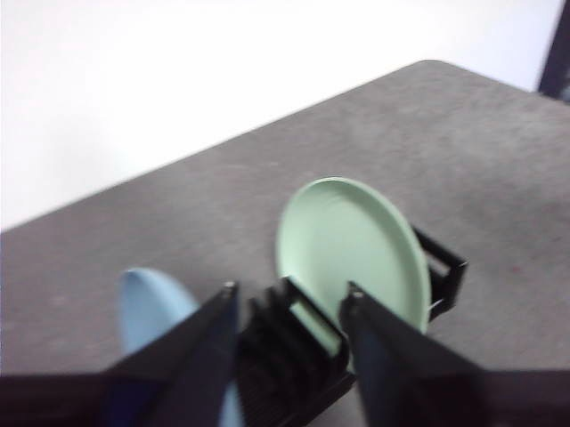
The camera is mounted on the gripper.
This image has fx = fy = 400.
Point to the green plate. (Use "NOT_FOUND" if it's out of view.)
(349, 248)
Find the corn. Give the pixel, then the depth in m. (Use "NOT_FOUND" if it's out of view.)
NOT_FOUND
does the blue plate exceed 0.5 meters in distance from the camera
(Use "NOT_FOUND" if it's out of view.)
no
